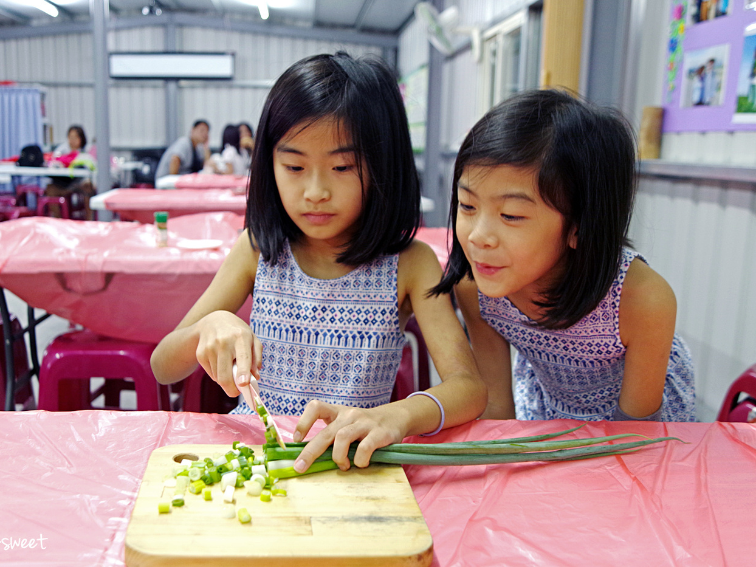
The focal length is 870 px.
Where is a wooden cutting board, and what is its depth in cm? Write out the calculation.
Pixel: (281, 522)
Endpoints: (130, 519), (423, 522)
Span in the image = sqrt((423 - 130)**2 + (522 - 519)**2) = 293 px
Physical span ~ 26.9 cm
Distance = focal length * physical span / span in the image = 870 * 26.9 / 293 = 79.9 cm
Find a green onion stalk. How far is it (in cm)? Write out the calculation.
Pixel: (467, 451)
Endpoints: (266, 458), (677, 437)
Span in the image = sqrt((677 - 266)**2 + (458 - 437)**2) = 412 px
Physical span ~ 42.5 cm
Distance = focal length * physical span / span in the image = 870 * 42.5 / 412 = 89.7 cm
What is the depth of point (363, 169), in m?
1.139
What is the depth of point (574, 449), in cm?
92.0
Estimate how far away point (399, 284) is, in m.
1.231
